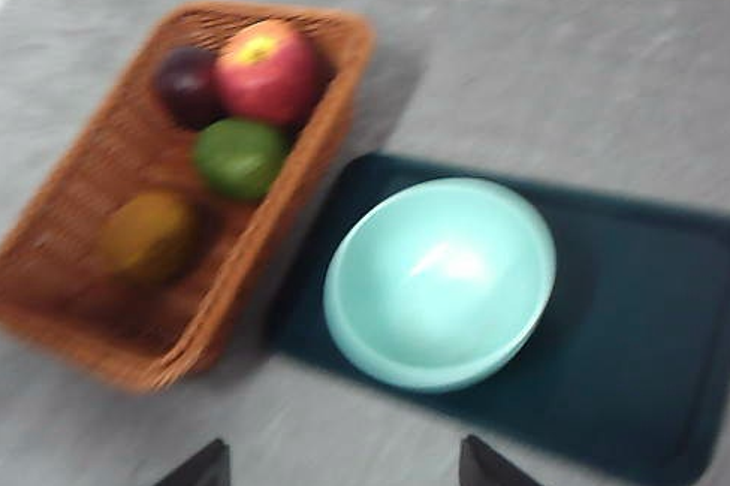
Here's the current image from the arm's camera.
est. length of the wicker basket:
297 mm
the dark rectangular plate observed depth:
364 mm
the wicker basket vs the teal-green bowl nearer camera:
The teal-green bowl
